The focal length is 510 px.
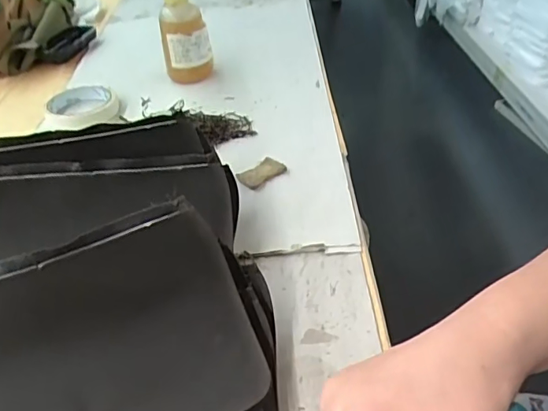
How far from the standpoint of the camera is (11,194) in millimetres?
418

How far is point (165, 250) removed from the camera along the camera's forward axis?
344 millimetres

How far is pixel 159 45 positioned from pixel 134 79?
8.4 centimetres

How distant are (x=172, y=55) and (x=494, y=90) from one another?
2188 millimetres

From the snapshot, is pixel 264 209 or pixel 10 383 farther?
pixel 264 209

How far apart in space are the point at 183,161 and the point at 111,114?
249mm

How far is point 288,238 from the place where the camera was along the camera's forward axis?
0.45 meters

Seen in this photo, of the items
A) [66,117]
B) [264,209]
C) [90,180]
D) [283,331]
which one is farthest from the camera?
[66,117]

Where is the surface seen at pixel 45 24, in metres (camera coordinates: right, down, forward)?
(-0.349, -0.275, 0.776)

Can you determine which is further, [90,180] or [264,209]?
[264,209]

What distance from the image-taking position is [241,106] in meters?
0.68

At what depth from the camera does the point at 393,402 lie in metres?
0.22

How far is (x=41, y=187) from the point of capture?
1.381ft

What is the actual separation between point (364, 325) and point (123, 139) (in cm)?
24.3

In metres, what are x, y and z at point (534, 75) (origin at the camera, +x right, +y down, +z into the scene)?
(1.115, -0.555, 2.179)

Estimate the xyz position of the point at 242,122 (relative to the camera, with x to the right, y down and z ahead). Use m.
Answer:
(-0.038, -0.099, 0.608)

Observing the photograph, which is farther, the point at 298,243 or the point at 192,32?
the point at 192,32

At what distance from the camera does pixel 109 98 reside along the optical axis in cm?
64.9

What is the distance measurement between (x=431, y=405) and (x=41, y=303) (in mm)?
239

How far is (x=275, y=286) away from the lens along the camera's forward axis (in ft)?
1.35

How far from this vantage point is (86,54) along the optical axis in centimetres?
80.1

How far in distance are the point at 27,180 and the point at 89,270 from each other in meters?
0.14

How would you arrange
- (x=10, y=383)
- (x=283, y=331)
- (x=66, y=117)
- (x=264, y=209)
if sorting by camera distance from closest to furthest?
(x=10, y=383), (x=283, y=331), (x=264, y=209), (x=66, y=117)
